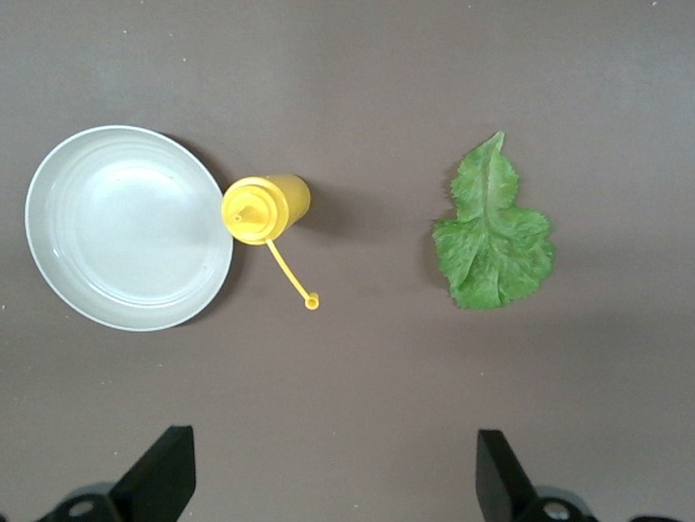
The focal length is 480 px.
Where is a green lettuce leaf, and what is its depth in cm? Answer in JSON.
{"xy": [495, 247], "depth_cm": 46.6}
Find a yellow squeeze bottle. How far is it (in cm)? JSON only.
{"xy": [262, 206], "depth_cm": 32.4}
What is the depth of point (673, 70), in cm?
44.1
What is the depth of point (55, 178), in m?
0.45
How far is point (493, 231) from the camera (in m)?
0.46
